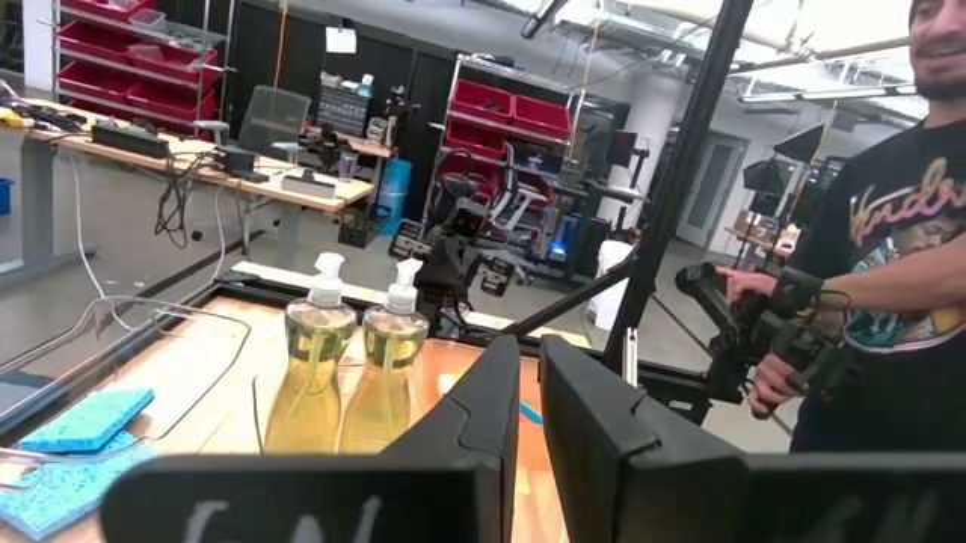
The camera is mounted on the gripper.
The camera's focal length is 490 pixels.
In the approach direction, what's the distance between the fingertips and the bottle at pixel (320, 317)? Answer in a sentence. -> The gripper's remaining advance to be level with the bottle at pixel (320, 317) is 28.8 cm.
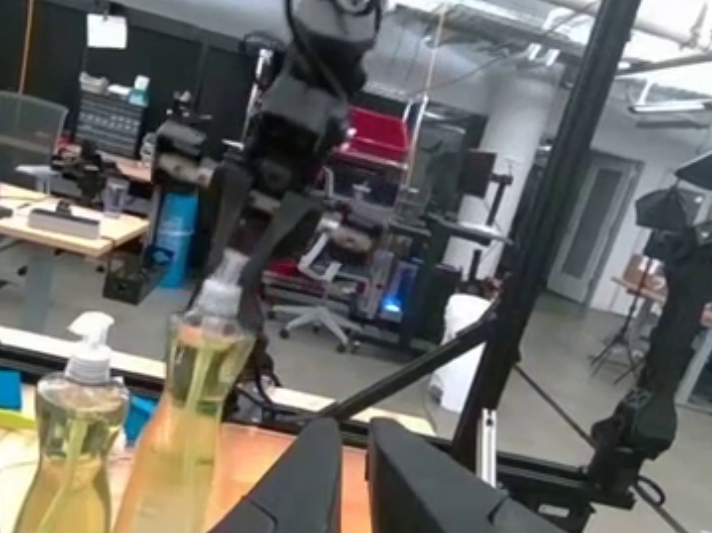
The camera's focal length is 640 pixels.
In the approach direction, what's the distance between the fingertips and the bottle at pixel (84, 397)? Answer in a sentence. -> The gripper's remaining advance to be level with the bottle at pixel (84, 397) is 27.8 cm.
